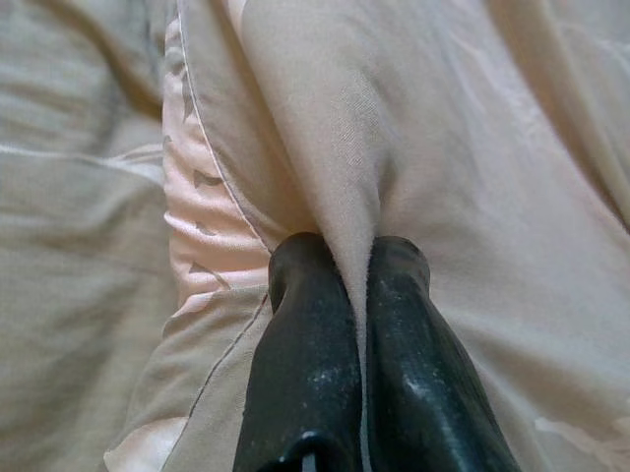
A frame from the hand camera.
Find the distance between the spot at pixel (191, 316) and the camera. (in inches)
~4.4 inches
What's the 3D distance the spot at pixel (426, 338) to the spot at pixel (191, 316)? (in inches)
~2.9 inches
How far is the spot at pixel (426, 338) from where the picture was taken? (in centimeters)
~6.0 centimeters
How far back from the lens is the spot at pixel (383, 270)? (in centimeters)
~7.3 centimeters
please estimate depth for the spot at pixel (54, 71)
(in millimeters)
~167 millimeters
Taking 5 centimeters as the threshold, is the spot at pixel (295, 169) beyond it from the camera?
yep
